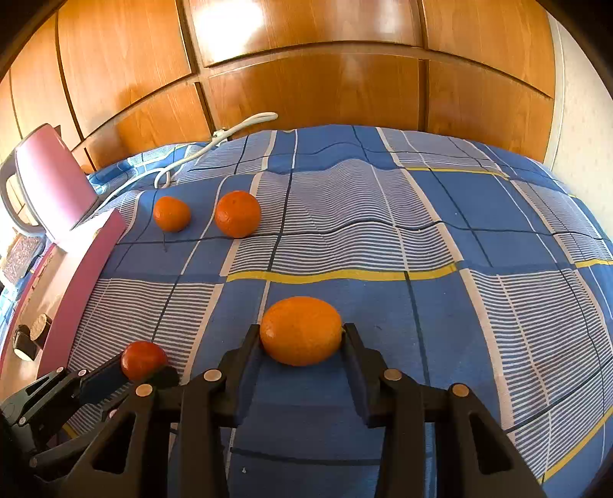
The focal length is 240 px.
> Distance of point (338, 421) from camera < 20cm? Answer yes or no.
yes
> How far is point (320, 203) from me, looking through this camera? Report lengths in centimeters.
20.6cm or so.
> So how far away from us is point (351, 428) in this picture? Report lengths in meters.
The depth is 0.087m.
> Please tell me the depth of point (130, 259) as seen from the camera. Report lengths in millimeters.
198mm from the camera.
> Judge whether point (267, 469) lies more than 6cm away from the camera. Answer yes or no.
yes
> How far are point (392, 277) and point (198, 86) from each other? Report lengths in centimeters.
About 44.5cm apart.
